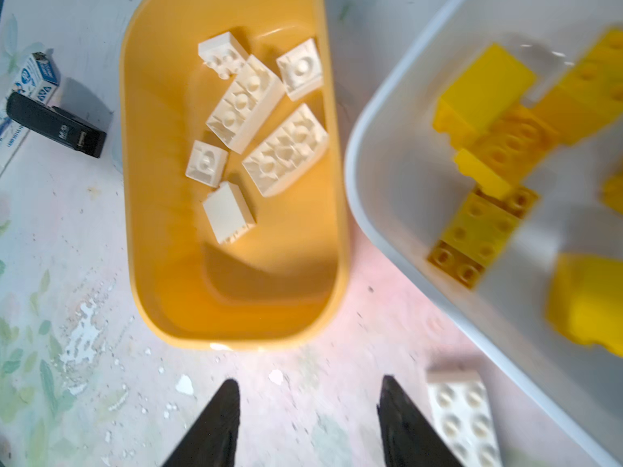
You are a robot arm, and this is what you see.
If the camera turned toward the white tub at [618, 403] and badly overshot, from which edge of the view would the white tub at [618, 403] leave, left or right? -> Left
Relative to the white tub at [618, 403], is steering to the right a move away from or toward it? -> Toward
